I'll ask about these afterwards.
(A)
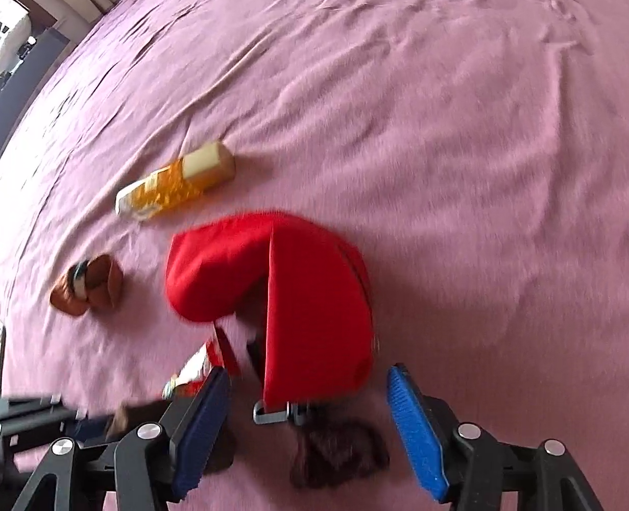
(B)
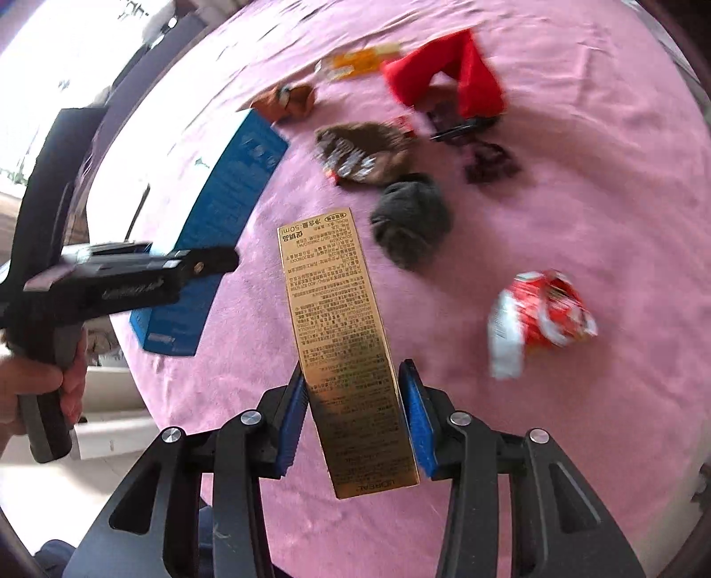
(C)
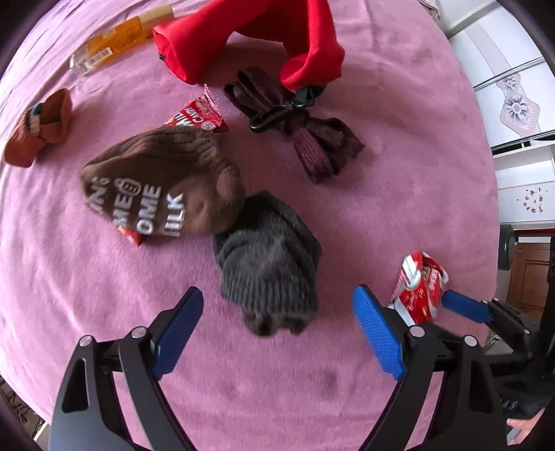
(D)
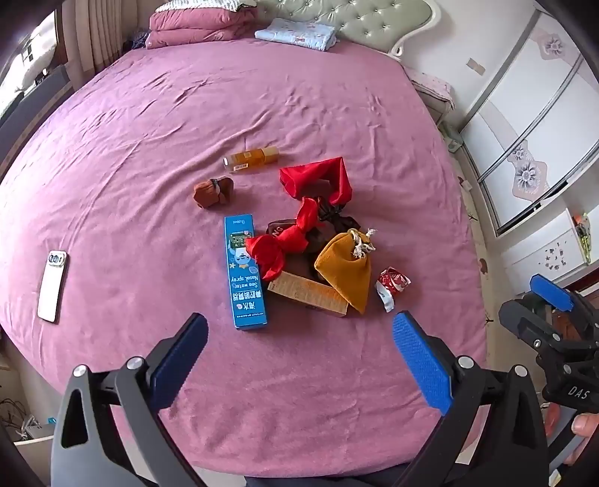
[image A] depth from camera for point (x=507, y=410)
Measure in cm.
13.9
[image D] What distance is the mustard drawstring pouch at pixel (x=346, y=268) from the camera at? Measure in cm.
33.4
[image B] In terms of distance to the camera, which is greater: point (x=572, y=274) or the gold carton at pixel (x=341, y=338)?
point (x=572, y=274)
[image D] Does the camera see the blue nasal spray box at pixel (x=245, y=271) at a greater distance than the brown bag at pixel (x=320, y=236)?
no
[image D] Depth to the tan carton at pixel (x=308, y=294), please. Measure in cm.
34.1
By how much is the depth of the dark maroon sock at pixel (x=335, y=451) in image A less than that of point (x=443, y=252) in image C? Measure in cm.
3.0
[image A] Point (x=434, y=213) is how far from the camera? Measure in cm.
18.8
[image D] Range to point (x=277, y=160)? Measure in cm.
49.6
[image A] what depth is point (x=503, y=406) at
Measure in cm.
14.0
